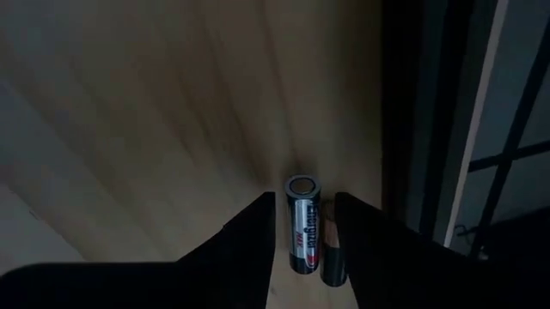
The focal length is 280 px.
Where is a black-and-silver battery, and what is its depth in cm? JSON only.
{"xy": [302, 187], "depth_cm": 10.7}
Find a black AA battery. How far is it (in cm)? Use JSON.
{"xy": [333, 271], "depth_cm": 12.9}
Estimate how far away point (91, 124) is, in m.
0.09
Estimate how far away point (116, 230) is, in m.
0.12
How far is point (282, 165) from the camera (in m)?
0.11
